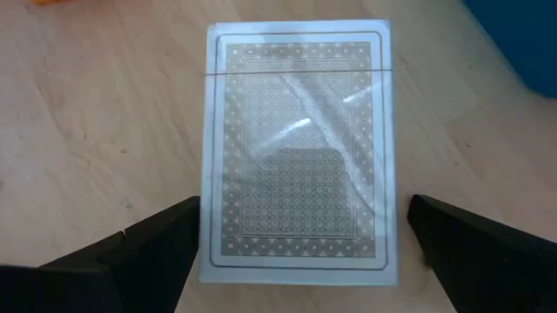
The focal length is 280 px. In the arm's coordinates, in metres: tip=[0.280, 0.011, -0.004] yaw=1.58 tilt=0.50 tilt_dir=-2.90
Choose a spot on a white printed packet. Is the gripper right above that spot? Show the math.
White printed packet: at (296, 151)
Going straight down, the gripper lands at: (306, 205)
Offset right in the image: about -0.003 m
Offset up in the image: about 0.019 m
Image right, in the arm's axes = (cos(yaw), sin(yaw)) = (cos(1.58), sin(1.58)) = (-0.009, 1.000)
Image up, in the arm's axes = (-sin(yaw), cos(yaw)) = (-1.000, -0.009)
Move = offset right * image right + offset up * image up = -0.003 * (-0.009, 1.000) + 0.019 * (-1.000, -0.009) = (-0.019, -0.003) m
Target = tip + move = (0.280, 0.011) + (-0.019, -0.003) = (0.261, 0.008) m
Length of the move = sqrt((-0.019)^2 + (-0.003)^2) = 0.019 m
Lined up (within 0.02 m)? 0.019 < 0.02, so yes
